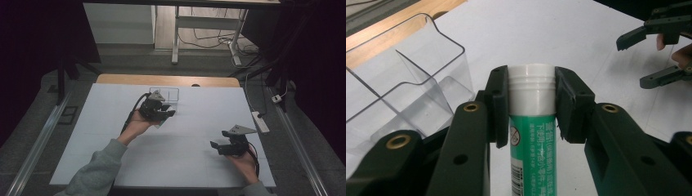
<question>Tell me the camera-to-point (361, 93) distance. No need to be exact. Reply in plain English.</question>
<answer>In camera coordinates, point (361, 93) has a depth of 0.24 meters.</answer>
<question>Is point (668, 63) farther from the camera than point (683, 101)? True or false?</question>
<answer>True.</answer>
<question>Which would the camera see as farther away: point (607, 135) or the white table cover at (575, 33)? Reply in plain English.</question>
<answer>Between point (607, 135) and the white table cover at (575, 33), the one lying at greater depth is the white table cover at (575, 33).</answer>
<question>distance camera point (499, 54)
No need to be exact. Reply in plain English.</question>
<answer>Looking through the camera, point (499, 54) is about 0.30 meters away.</answer>
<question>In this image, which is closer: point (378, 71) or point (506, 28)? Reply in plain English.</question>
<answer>When point (378, 71) and point (506, 28) are compared by distance to the camera, the closer is point (378, 71).</answer>
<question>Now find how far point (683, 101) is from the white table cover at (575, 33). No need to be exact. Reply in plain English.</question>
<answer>distance from the white table cover at (575, 33) to point (683, 101) is roughly 0.21 meters</answer>
